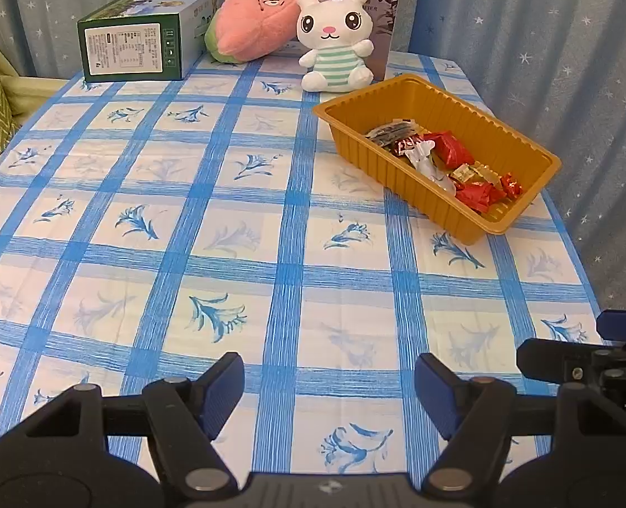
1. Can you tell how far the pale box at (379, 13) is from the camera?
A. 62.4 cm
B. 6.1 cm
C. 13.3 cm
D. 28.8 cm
A
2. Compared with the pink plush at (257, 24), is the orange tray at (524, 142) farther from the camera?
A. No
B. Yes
A
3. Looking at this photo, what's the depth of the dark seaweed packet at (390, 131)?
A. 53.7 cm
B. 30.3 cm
A
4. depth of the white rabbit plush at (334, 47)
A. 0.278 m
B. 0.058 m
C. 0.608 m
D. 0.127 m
C
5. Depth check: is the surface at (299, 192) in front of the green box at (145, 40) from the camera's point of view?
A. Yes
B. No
A
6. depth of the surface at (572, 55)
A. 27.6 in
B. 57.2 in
A
